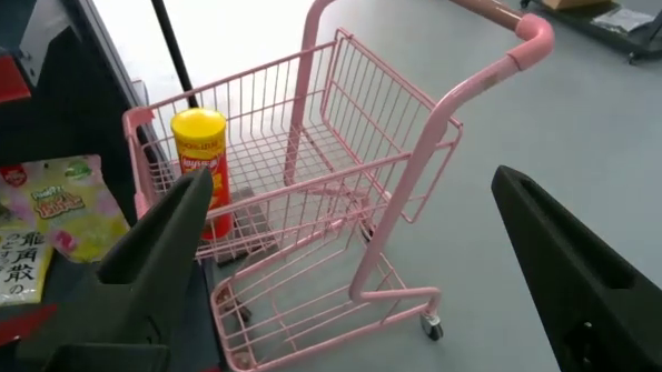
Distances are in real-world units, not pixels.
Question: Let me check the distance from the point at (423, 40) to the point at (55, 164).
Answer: 2.46m

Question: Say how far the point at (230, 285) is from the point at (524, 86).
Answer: 1.93m

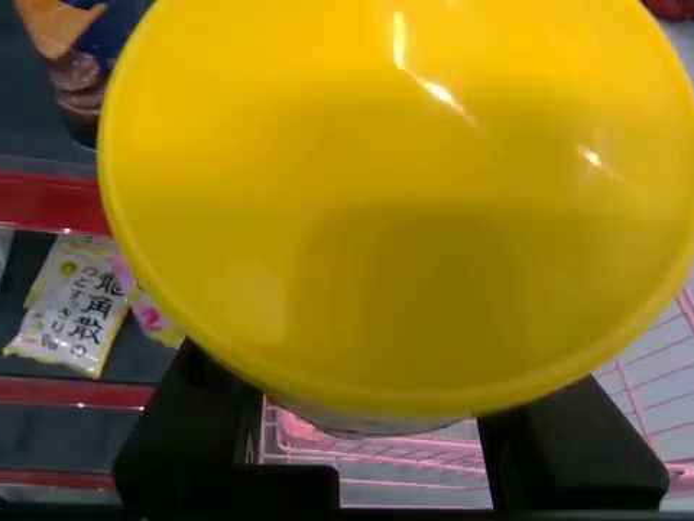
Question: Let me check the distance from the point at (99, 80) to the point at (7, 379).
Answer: 0.54m

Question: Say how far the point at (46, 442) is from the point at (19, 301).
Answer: 0.43m

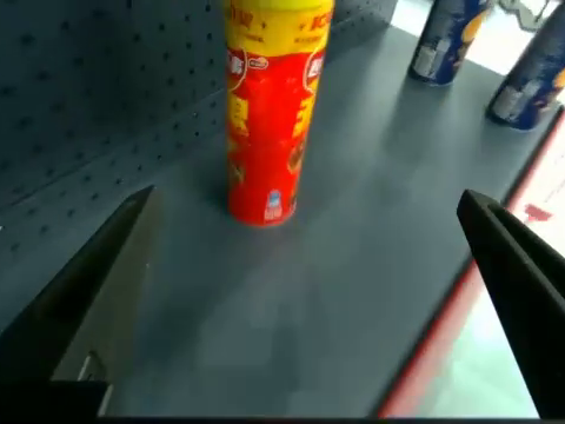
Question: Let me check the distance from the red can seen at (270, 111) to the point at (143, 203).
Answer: 0.16m

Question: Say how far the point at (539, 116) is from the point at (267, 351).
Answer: 0.43m

